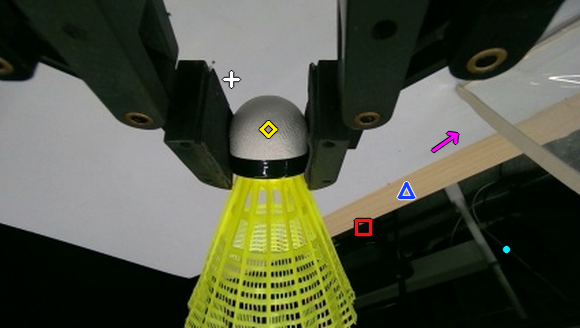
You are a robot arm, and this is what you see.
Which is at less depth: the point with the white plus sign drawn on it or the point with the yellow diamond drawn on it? The point with the yellow diamond drawn on it.
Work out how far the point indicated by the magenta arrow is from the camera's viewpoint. 0.323 m.
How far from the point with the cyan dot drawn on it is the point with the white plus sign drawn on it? 1.755 m.
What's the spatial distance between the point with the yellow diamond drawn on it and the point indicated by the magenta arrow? 0.302 m.
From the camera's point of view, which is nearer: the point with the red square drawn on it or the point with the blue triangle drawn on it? The point with the blue triangle drawn on it.
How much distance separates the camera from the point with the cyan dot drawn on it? 1.485 m.
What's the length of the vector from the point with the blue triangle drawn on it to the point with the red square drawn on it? 0.711 m.
